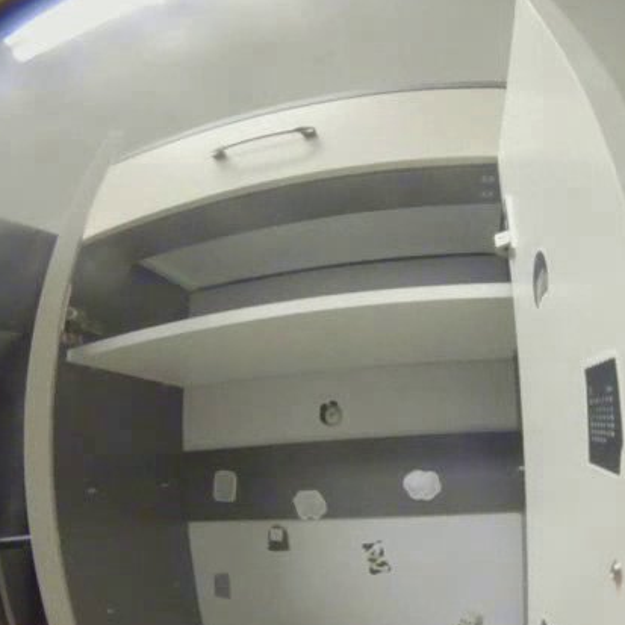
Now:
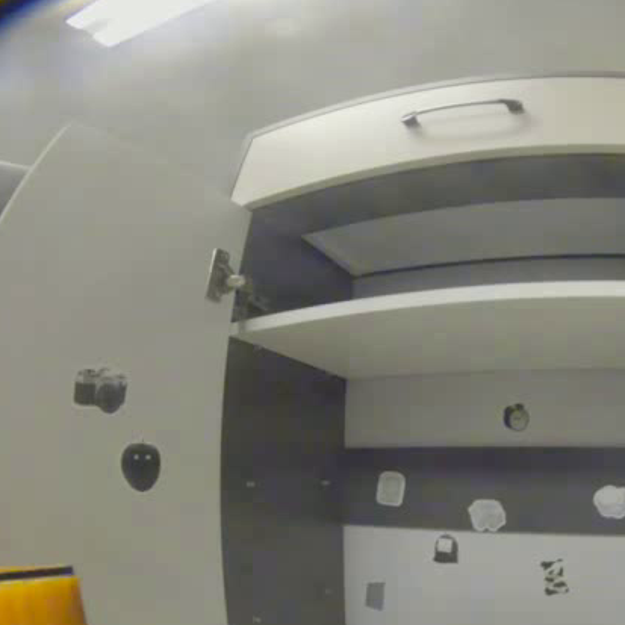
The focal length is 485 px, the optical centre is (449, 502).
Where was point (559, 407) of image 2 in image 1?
[368, 401]
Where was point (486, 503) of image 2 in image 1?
[308, 493]
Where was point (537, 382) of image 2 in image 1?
[349, 379]
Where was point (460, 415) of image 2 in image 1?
[281, 415]
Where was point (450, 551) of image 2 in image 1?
[281, 540]
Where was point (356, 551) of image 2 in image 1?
[201, 545]
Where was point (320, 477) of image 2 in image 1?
[160, 480]
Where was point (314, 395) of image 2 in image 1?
[150, 407]
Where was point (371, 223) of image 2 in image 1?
[195, 245]
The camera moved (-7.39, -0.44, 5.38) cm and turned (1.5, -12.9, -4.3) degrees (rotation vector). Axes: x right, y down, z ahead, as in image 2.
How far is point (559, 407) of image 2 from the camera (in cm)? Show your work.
Match in image 1: (368, 401)
Lens distortion: too large to triangulate
Depth by eye ≈ 47.9 cm
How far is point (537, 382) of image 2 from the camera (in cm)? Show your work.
Match in image 1: (349, 379)
Lens distortion: too large to triangulate
Depth by eye ≈ 48.6 cm
